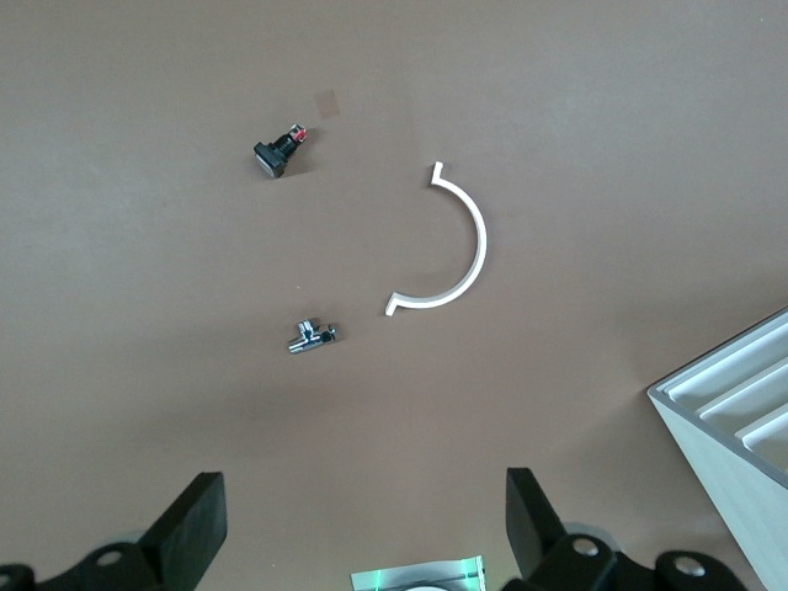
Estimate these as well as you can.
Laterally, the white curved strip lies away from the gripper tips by 1.6cm right.
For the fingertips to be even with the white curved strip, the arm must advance 44.1cm.
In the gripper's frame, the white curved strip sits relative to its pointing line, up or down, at 2.3cm up.
